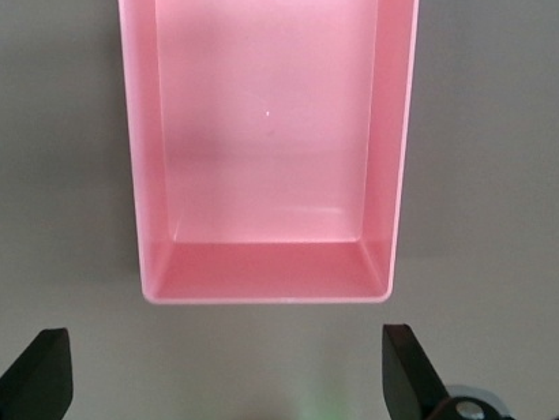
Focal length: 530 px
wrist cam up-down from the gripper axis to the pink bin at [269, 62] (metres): 0.097 up
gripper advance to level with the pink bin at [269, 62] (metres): 0.385
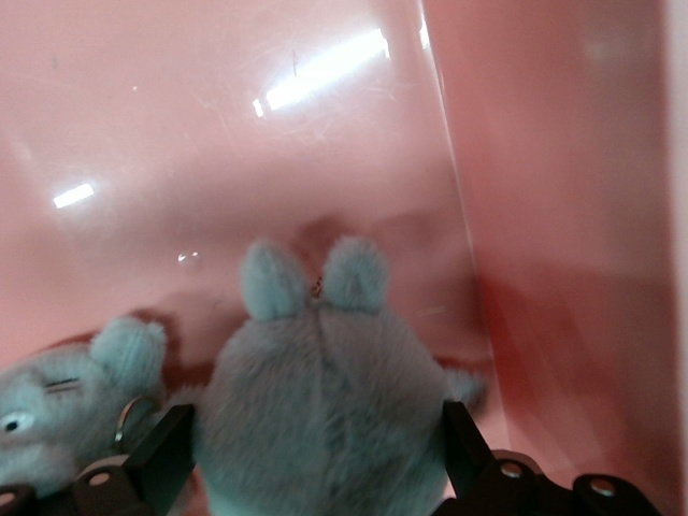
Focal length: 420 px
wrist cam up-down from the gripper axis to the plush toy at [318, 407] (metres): 0.018 up
